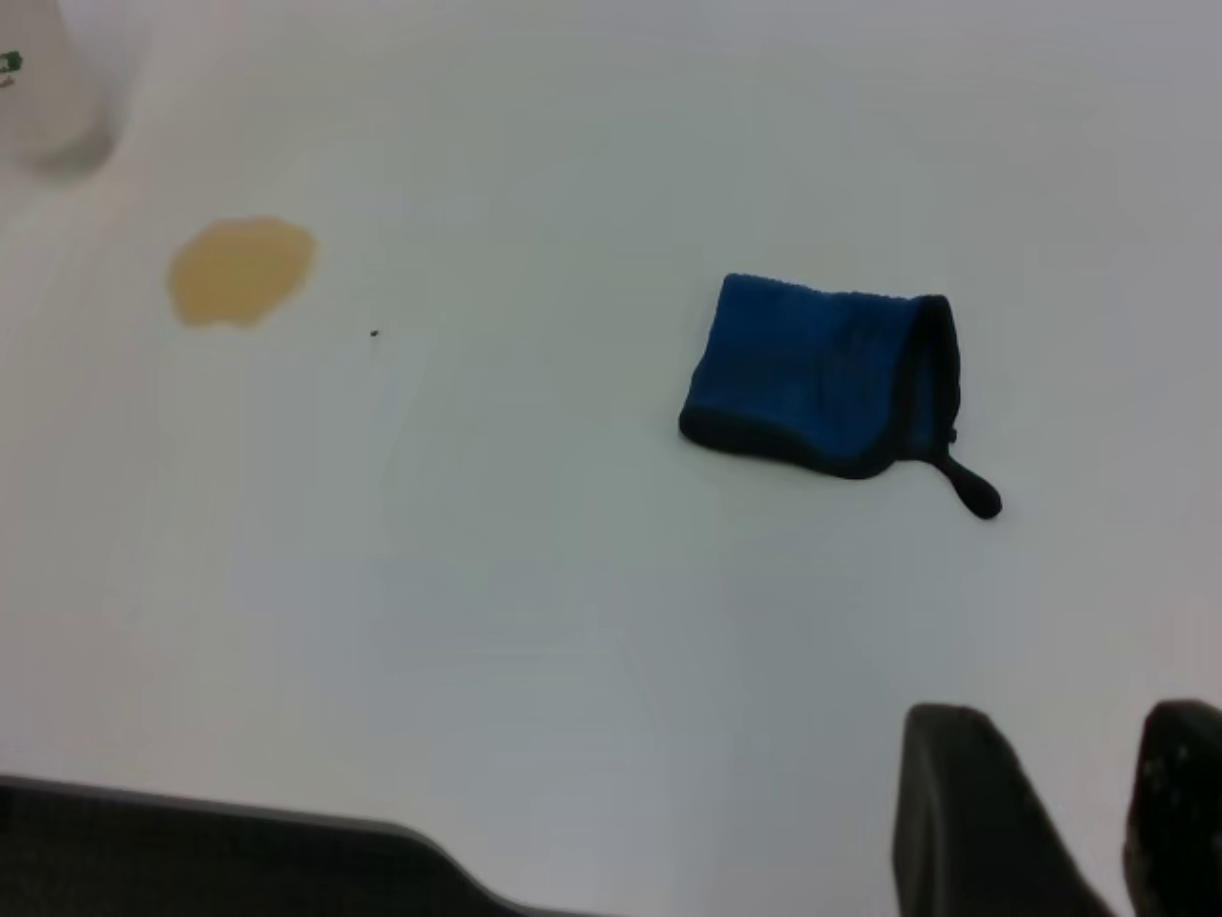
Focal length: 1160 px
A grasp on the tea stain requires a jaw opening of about seven centimetres.
